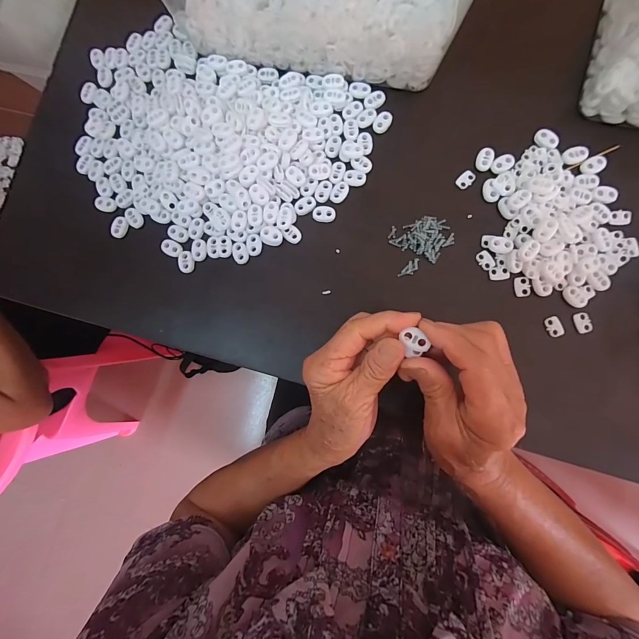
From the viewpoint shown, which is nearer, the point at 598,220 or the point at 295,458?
the point at 295,458

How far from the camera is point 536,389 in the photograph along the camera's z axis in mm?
307

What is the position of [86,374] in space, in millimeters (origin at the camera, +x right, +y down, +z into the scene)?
(-569, 134, 786)

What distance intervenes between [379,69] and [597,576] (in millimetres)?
479

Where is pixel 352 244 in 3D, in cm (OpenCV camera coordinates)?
(3.3, -7.5, 32.4)

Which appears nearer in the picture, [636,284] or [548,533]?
[548,533]

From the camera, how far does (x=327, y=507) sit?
28.0cm

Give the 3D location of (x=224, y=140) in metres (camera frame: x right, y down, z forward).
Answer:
(-0.093, -0.176, 0.317)

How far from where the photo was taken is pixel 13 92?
0.637m

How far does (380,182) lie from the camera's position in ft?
1.065

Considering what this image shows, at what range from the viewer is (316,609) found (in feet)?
0.634

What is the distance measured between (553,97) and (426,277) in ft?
0.722

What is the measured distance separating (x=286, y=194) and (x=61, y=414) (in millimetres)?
844

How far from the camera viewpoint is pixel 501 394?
0.657 feet

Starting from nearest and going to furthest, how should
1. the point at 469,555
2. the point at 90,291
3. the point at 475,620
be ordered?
the point at 475,620, the point at 469,555, the point at 90,291

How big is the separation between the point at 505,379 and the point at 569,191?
0.725 feet

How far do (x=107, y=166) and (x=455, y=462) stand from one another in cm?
43.4

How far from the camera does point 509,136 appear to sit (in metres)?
0.319

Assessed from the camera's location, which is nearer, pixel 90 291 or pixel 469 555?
pixel 469 555

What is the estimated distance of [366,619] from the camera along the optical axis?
0.199 m

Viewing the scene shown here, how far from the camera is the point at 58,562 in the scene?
153.1cm

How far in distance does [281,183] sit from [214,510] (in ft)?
1.082

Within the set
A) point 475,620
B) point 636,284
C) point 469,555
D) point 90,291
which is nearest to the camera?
point 475,620
